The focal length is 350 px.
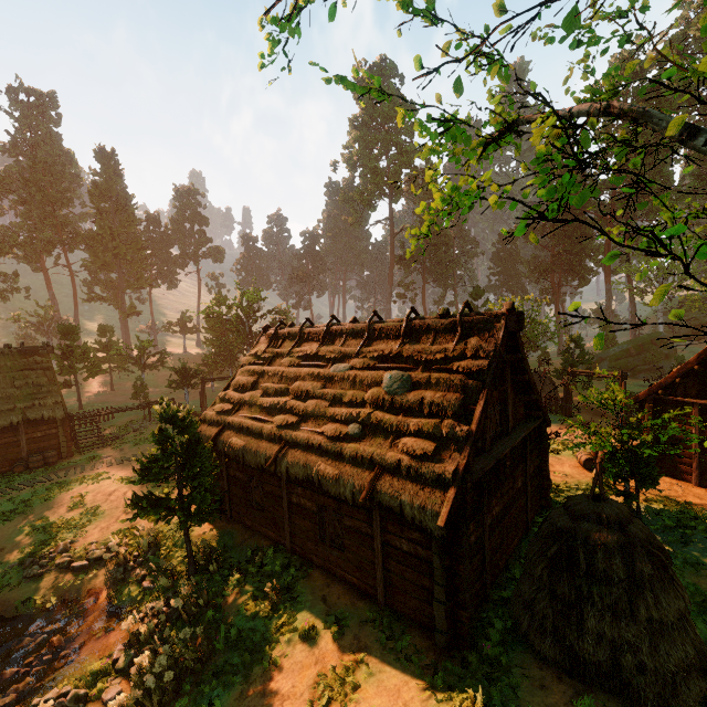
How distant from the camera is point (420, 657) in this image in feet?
26.5

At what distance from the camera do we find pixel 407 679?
7469 mm

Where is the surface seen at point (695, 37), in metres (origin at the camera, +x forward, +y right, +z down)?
(48.34, 46.76, -43.28)

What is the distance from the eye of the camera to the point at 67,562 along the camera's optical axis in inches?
535

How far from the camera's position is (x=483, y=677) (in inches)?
282

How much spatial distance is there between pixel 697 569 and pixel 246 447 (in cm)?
1452

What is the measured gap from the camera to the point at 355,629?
8.99 metres

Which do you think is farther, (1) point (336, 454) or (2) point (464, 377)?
(1) point (336, 454)

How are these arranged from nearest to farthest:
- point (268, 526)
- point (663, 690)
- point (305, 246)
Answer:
1. point (663, 690)
2. point (268, 526)
3. point (305, 246)

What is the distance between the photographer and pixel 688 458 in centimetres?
1545

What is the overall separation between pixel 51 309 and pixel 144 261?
15042 mm

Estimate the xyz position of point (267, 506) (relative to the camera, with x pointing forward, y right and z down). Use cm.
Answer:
(1303, -316, 564)

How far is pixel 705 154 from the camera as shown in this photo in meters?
4.12

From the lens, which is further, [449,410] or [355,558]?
[355,558]

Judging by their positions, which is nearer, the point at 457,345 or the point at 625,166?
the point at 457,345

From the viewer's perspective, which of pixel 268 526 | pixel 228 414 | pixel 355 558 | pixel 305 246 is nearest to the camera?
pixel 355 558

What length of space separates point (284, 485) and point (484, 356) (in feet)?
25.5

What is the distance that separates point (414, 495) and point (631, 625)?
4.39 meters

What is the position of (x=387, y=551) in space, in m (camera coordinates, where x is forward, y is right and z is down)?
(9.45, 0.90, 5.30)

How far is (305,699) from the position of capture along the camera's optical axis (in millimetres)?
7312

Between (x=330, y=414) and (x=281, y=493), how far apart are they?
3498 millimetres

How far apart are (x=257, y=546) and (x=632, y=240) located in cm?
1410

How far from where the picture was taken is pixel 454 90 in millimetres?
4242
